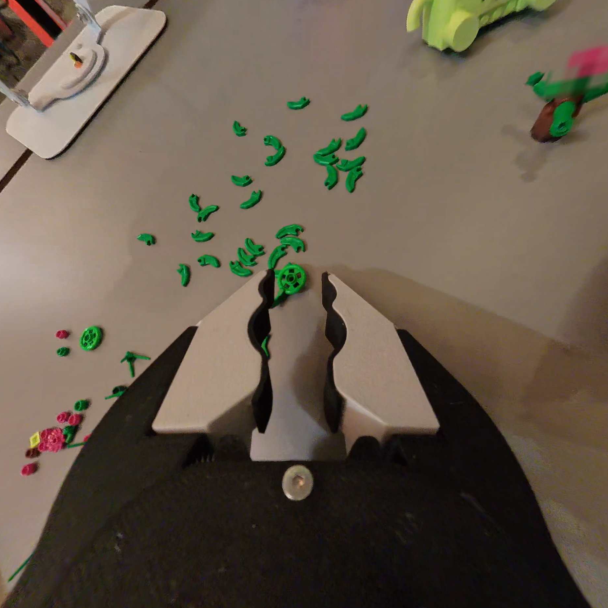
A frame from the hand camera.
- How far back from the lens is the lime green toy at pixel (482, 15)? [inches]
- 6.6in
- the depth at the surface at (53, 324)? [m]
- 0.222m
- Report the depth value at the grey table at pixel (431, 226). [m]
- 0.154m
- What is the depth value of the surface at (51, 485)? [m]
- 0.178m
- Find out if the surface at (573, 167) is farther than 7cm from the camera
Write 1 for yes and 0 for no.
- 1
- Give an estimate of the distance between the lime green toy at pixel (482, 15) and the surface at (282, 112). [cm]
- 14.2cm
